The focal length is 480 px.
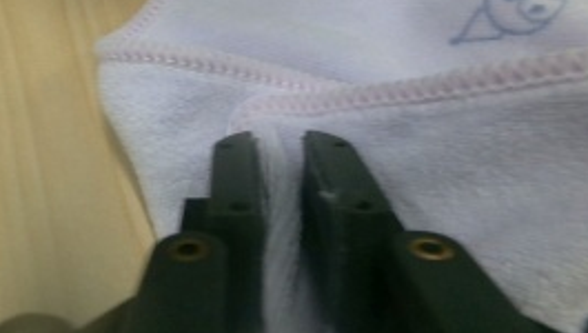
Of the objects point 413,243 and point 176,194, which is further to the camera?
point 176,194

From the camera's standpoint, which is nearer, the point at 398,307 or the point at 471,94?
the point at 398,307

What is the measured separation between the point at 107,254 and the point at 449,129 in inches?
3.44

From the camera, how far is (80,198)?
0.13 meters

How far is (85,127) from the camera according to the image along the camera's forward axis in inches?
5.36

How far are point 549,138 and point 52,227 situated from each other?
0.12 meters

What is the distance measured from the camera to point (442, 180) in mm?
101

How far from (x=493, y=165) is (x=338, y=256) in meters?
0.04

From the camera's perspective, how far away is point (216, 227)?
76mm

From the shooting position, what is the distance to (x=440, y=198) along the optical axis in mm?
101

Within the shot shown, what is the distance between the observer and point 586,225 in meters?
0.10

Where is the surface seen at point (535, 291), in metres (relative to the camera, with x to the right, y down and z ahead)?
(0.043, 0.022, 0.093)

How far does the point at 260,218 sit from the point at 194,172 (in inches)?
1.36

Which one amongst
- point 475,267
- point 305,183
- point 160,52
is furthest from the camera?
point 160,52

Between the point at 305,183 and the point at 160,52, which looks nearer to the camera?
the point at 305,183

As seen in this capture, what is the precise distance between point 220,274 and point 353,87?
6.4 centimetres

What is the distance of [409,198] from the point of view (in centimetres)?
10.1

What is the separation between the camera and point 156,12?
0.497 feet

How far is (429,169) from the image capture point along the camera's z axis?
10.2cm

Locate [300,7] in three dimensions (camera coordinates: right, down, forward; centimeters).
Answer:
(0.2, -4.7, 14.2)

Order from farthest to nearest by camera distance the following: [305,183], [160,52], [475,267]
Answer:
[160,52]
[305,183]
[475,267]

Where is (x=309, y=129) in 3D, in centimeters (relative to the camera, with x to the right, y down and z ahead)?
(0.3, -0.8, 10.9)

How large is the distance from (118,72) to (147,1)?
4.6cm
